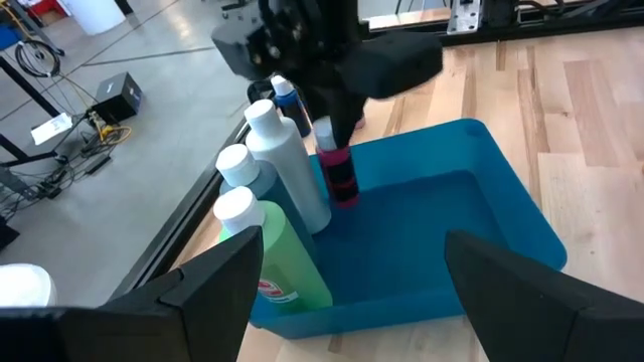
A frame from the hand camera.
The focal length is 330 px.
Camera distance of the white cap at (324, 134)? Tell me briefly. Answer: Roughly 0.30 metres from the viewpoint.
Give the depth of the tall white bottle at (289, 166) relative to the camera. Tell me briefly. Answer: Somewhere near 0.30 metres.
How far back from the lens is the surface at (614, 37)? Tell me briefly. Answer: It's about 0.48 metres away.
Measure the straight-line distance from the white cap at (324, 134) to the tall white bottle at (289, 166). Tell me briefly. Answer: Best guess: 0.04 metres.
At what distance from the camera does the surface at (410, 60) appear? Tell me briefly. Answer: About 0.20 metres.
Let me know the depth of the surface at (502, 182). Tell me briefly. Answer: Around 0.31 metres.
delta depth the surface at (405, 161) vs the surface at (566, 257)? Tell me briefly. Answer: Roughly 0.16 metres farther from the camera.
